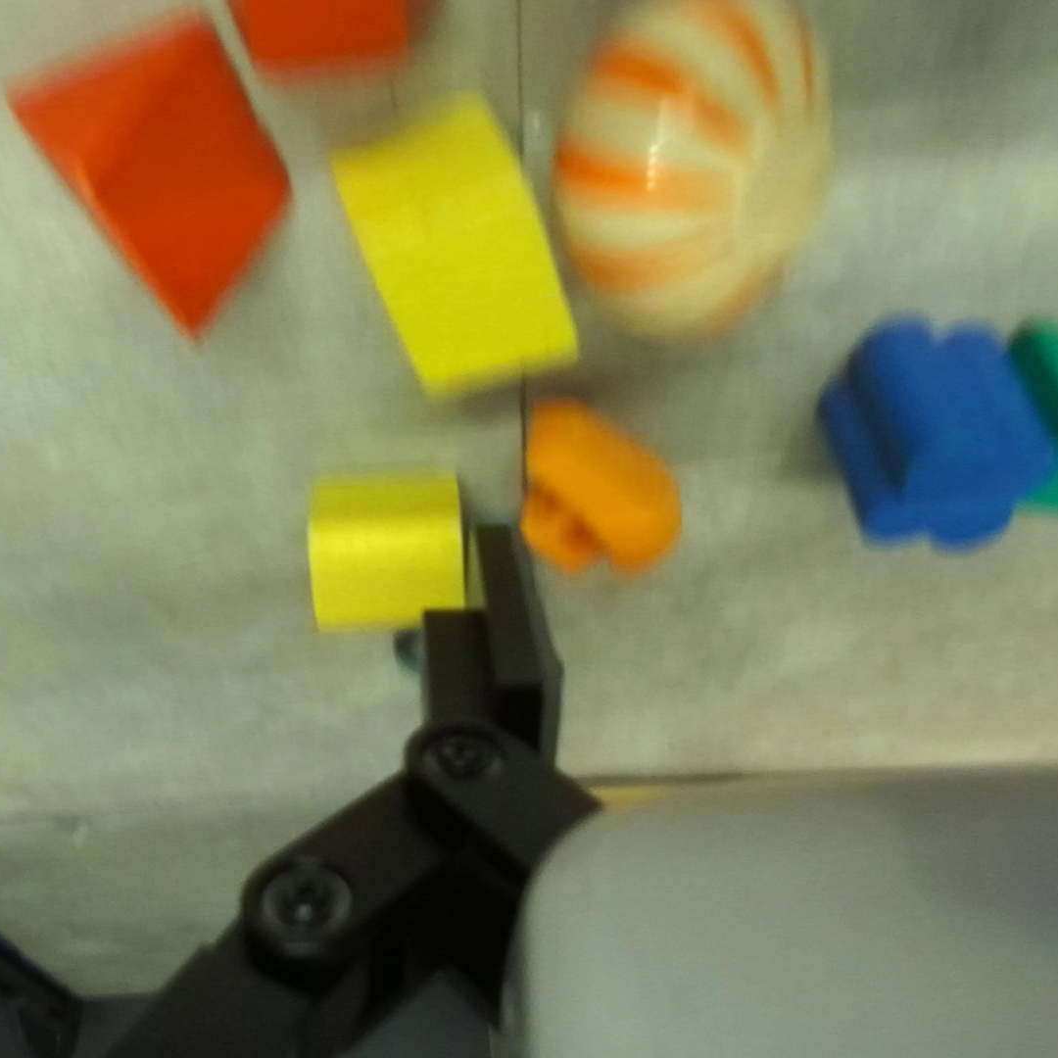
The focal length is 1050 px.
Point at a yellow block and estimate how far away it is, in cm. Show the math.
Position in the image: (431, 185)
Opposite edges: (407, 129), (512, 377)
Span in pixels = √((512 - 407)² + (377 - 129)²) = 269 px
True span ≈ 5.2 cm
Depth = focal length × true span / span in pixels = 1050 × 5.2 / 269 = 20.3 cm
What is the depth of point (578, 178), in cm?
17.7
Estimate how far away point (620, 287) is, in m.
0.184
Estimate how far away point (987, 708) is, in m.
0.422
